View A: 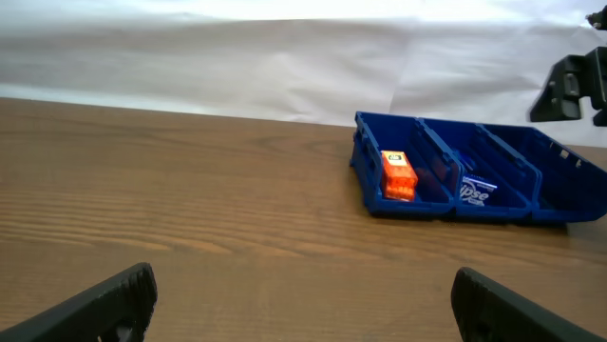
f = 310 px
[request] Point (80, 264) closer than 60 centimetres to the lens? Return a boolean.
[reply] true
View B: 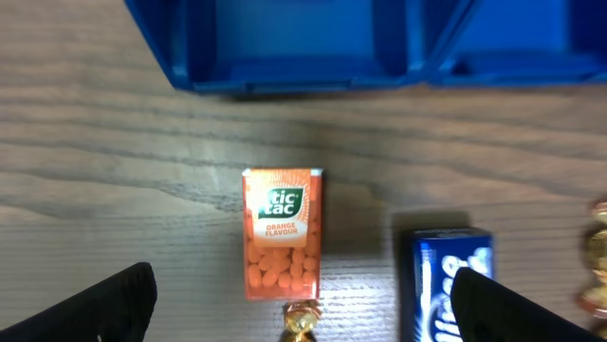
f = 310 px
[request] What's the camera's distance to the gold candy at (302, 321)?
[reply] 15.6 centimetres
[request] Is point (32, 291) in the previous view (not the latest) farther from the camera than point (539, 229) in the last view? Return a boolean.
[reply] true
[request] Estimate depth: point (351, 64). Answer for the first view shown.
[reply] 56.5 centimetres
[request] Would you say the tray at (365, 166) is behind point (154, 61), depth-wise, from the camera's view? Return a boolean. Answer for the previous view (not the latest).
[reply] false
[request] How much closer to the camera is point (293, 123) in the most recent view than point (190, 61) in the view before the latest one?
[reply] 39.7 centimetres
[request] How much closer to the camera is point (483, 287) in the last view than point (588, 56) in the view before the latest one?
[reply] 24.7 centimetres
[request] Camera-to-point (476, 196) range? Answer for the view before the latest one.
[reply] 42.4 centimetres
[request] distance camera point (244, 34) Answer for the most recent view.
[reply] 16.0 centimetres
